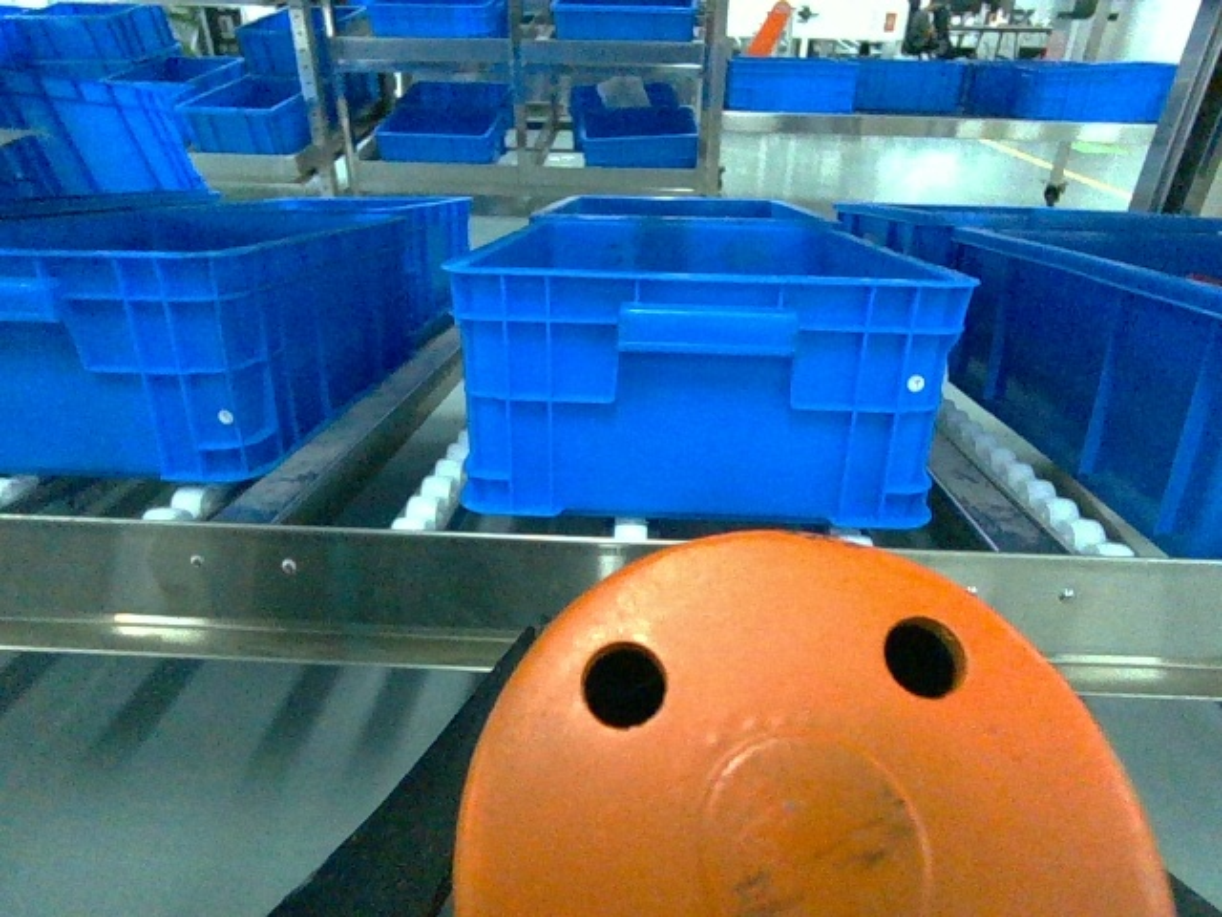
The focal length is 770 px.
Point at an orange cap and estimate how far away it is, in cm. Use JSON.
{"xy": [814, 744], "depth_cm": 7.0}
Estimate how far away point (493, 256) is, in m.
0.533
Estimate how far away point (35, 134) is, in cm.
97.7
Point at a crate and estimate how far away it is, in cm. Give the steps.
Pixel: (705, 365)
Opposite edges: (465, 353), (946, 369)
Span in pixels = sqrt((946 - 465)^2 + (369 - 353)^2) = 481 px
Physical span: about 28.5 cm
Distance = focal length * physical span / span in pixels = 770 * 28.5 / 481 = 45.6 cm
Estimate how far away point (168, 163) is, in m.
1.206
